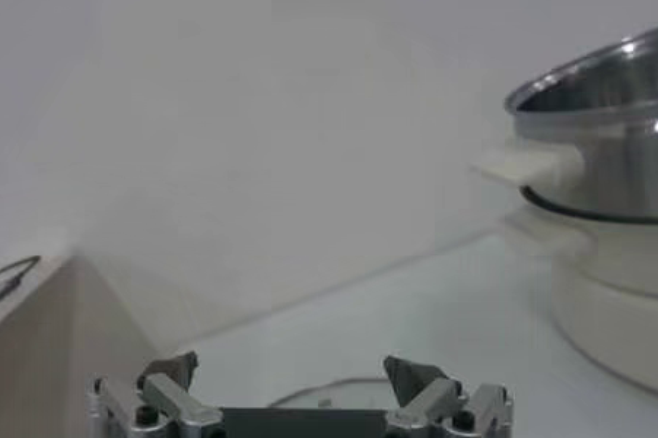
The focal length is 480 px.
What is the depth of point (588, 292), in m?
0.365
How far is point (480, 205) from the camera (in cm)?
67.1
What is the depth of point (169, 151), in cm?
64.9
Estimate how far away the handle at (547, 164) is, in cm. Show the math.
True size ~ 7.2 cm
Opposite edges: (481, 160), (584, 167)
Apparent size = sqrt((584 - 481)**2 + (167 - 160)**2) = 103 px
Depth = focal length * true size / apparent size = 480 * 7.2 / 103 = 33.6 cm
